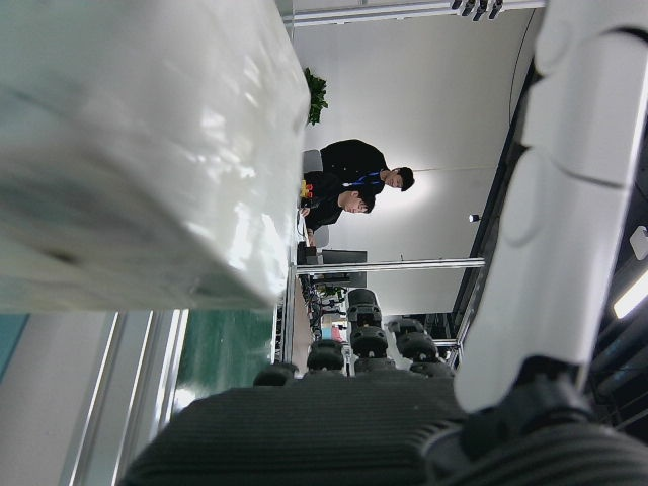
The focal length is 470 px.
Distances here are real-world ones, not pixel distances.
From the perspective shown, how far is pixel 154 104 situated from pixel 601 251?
131mm

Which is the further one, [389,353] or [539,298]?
[389,353]

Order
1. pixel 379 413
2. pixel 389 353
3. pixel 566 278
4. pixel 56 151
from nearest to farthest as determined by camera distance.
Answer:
1. pixel 566 278
2. pixel 379 413
3. pixel 56 151
4. pixel 389 353

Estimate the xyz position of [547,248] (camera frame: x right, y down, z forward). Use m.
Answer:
(0.043, 0.000, 0.091)

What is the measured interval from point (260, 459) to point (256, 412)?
0.56 inches

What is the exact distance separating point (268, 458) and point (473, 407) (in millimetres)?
47

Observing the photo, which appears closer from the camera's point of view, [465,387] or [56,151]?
[465,387]

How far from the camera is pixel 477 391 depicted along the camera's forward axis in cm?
10.3

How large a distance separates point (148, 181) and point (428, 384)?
0.11m

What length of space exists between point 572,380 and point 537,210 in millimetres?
33

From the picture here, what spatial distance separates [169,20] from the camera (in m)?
0.13

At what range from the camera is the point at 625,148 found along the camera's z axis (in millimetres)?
89

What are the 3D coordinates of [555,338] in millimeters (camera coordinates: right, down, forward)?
(44, 18, 89)

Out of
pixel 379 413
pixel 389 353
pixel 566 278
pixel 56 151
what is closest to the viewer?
pixel 566 278

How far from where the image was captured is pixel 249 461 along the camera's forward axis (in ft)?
0.34

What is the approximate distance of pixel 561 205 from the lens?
0.09 meters

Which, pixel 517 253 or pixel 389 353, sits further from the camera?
pixel 389 353

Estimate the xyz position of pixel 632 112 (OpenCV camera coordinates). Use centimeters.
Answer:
(5.9, -2.6, 9.0)

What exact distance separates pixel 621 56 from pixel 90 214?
16.5cm

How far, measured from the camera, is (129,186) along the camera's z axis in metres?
0.16

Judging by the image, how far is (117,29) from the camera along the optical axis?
0.423ft

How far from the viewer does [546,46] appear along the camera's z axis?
102mm

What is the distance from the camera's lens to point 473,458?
0.10 meters
